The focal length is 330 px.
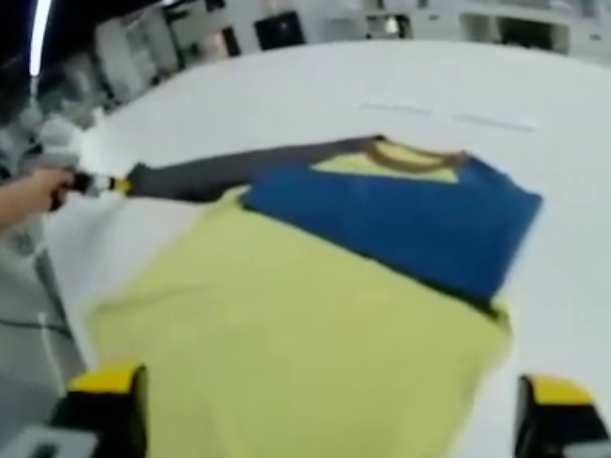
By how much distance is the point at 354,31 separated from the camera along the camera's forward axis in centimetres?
249.7

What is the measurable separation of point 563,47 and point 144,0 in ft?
17.768

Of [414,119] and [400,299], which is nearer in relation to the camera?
[400,299]

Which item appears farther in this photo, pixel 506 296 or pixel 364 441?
pixel 506 296

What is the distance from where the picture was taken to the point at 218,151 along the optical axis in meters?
0.554

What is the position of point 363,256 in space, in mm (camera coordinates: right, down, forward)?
(51, 25, 286)

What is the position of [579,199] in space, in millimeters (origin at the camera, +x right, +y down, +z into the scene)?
(280, -28, 245)

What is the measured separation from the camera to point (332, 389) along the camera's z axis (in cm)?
20.2

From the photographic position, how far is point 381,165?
37.5 centimetres

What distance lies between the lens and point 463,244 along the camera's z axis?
0.835ft

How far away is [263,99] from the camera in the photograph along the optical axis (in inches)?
28.31

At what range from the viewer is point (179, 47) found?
15.318ft

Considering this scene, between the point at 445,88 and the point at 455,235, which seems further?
the point at 445,88

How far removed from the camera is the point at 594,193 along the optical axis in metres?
0.242

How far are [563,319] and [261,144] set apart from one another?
1.584 ft

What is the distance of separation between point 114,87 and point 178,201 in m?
5.516

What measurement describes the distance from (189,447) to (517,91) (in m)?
0.661

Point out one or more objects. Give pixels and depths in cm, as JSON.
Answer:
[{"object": "thin dark strip", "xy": [219, 171], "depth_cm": 46.4}]
